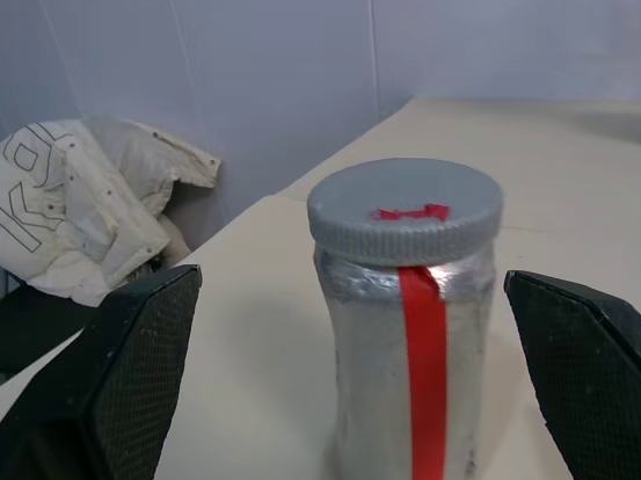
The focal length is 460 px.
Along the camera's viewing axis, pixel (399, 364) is eleven centimetres out.
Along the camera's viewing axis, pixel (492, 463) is fourteen centimetres out.
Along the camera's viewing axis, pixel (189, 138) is eighty-nine centimetres out.
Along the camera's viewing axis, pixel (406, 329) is ten centimetres out.
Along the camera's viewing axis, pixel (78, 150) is ninety-one centimetres out.
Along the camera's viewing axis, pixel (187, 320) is nine centimetres out.
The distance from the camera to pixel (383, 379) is eleven centimetres.
